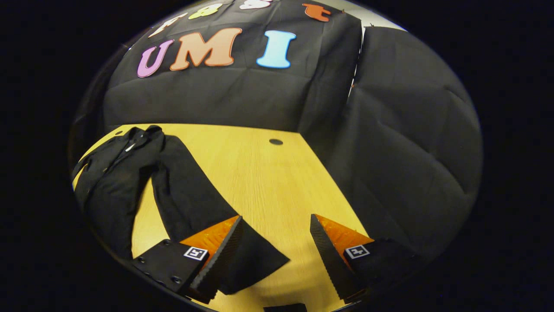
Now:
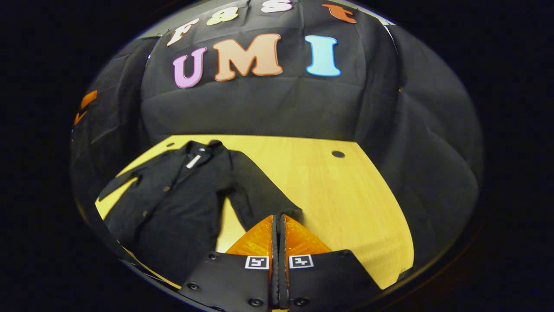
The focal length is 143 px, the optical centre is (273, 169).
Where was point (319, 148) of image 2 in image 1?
[257, 136]
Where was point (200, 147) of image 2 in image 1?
[141, 133]
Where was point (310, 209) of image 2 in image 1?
[231, 191]
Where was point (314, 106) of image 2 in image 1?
[258, 96]
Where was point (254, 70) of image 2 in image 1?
[207, 61]
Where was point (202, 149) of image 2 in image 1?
[142, 135]
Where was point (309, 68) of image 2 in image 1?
[259, 60]
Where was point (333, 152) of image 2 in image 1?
[271, 140]
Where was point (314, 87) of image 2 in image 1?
[261, 78]
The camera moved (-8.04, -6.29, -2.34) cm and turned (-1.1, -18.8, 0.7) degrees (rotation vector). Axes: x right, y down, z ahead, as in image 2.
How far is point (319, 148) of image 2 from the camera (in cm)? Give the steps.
Match in image 1: (257, 136)
Lens distortion: too large to triangulate
Depth by eye ~ 58.1 cm
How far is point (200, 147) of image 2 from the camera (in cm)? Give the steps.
Match in image 1: (141, 133)
Lens distortion: too large to triangulate
Depth by eye ~ 57.3 cm
